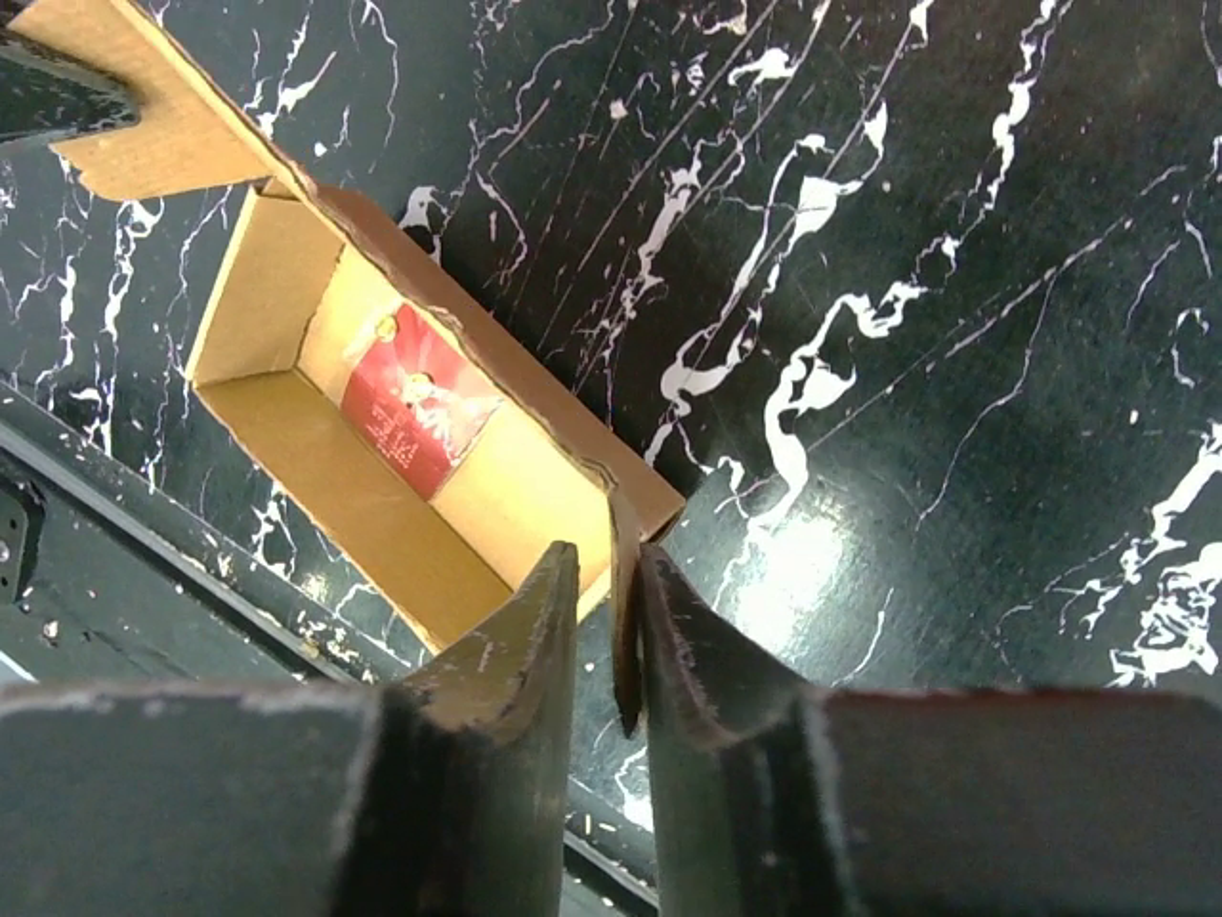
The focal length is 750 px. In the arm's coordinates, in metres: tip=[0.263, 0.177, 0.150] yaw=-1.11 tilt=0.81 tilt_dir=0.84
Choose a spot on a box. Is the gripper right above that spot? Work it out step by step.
Box: pixel (319, 268)
Spot straight below the gripper: (750, 474)
Gap right in the picture ≈ -0.170 m
Gap up in the picture ≈ 0.080 m
Picture right, in the arm's axes = (cos(yaw), sin(yaw)) = (cos(-1.11), sin(-1.11)) = (0.445, -0.896)
Picture up, in the arm's axes = (-sin(yaw), cos(yaw)) = (0.896, 0.445)
Move = gap right × picture right + gap up × picture up = -0.170 × (0.445, -0.896) + 0.080 × (0.896, 0.445) = (-0.004, 0.188) m
Goal = tip + move = (0.263, 0.177) + (-0.004, 0.188) = (0.259, 0.365) m
Distance to move = √((-0.004)² + 0.188²) = 0.188 m
Lined up (within 0.02 m)? 0.188 ≥ 0.02, so no
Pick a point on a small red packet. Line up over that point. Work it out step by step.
Small red packet: pixel (417, 400)
Spot straight below the gripper: (750, 474)
Gap right in the picture ≈ -0.136 m
Gap up in the picture ≈ 0.026 m
Picture right, in the arm's axes = (cos(yaw), sin(yaw)) = (cos(-1.11), sin(-1.11)) = (0.445, -0.896)
Picture up, in the arm's axes = (-sin(yaw), cos(yaw)) = (0.896, 0.445)
Move = gap right × picture right + gap up × picture up = -0.136 × (0.445, -0.896) + 0.026 × (0.896, 0.445) = (-0.037, 0.133) m
Goal = tip + move = (0.263, 0.177) + (-0.037, 0.133) = (0.226, 0.310) m
Distance to move = √((-0.037)² + 0.133²) = 0.138 m
Lined up before the move (within 0.02 m)? 0.138 ≥ 0.02, so no
